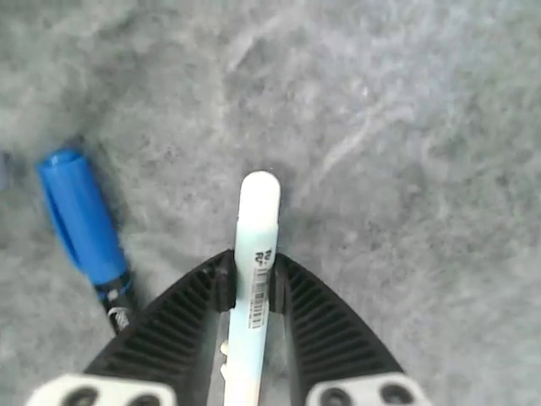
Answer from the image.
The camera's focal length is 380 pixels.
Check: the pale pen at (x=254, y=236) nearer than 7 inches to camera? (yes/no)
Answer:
yes
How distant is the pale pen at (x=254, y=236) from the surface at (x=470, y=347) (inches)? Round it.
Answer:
about 4 inches
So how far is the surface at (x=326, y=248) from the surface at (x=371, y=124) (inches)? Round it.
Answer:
about 2 inches
